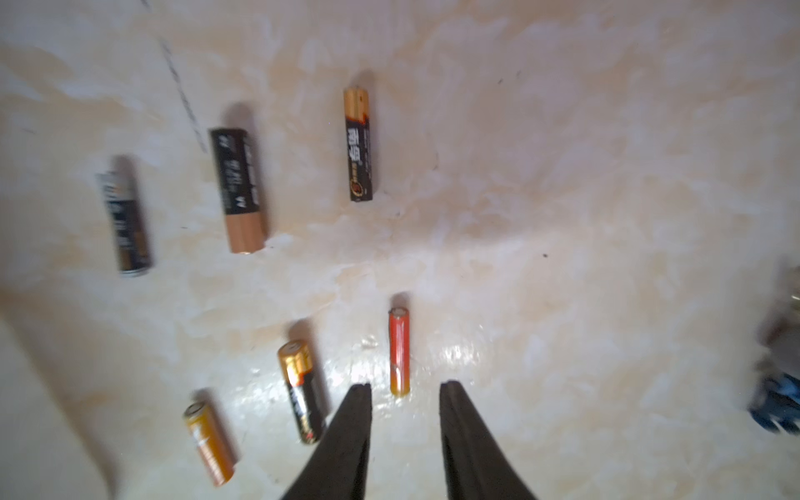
Horizontal alignment with the orange battery seen at (198, 415) requires moving which way, left or right?
Left
Along the line the hand is pointing, how far ahead of the fingertips does the orange-red battery seen at (398, 315) lie in inches? Roughly is fine.
2 inches
aim check on the black-and-gold battery seen at (296, 353), tolerance 1 inch
No
Compute the distance along the gripper's forward axis from the finger tips to the orange battery seen at (198, 415). Use inches. Roughly is fine.
1 inch
The orange battery seen at (198, 415) - up or down from the gripper axis in the wrist image?
Down
